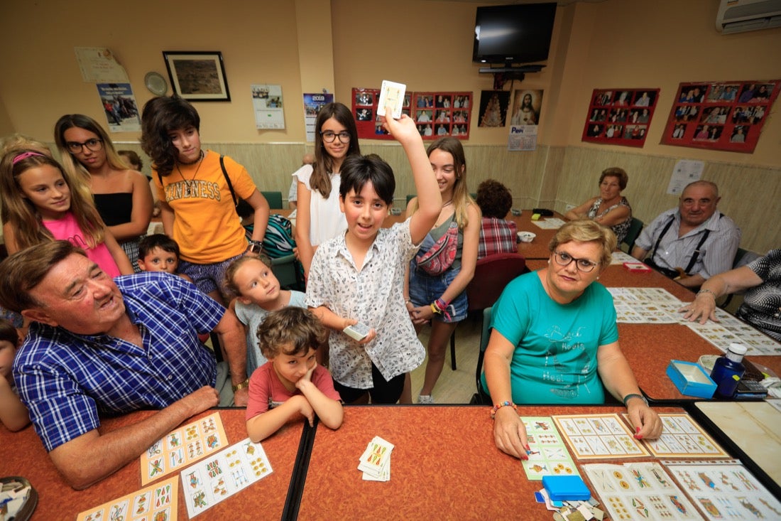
[request] So how long's the teenage girl with long hair located at (456,278) in m? Digits only.
[reply] 1.27
[request] Please, the length of the plastic water bottle located at (728,371) in m? Digits only.
[reply] 0.19
[request] I'd like to know which is nearer the camera: the plastic water bottle located at (728,371) or the teenage girl with long hair located at (456,278).
[reply] plastic water bottle
